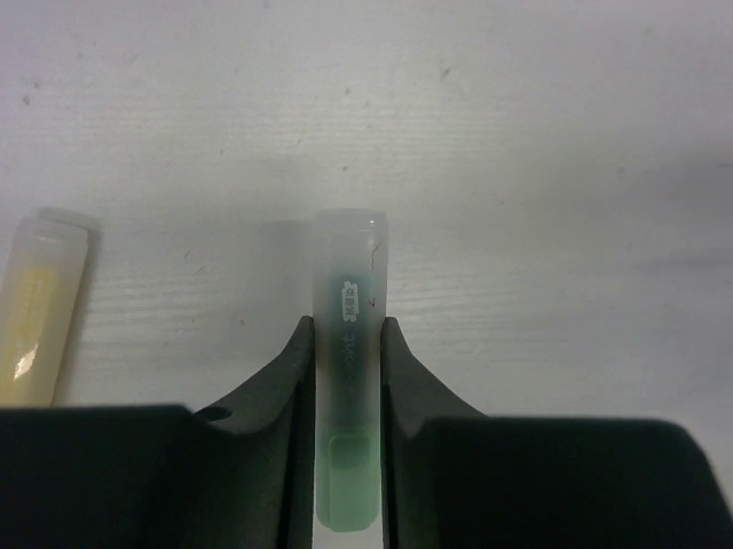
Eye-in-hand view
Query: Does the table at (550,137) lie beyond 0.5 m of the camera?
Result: nope
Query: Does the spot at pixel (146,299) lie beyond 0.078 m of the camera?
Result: yep
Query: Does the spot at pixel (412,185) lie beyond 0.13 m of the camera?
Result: yep
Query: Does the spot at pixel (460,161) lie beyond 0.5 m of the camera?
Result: nope
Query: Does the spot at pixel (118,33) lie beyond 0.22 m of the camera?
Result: nope
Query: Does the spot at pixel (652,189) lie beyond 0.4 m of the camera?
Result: nope
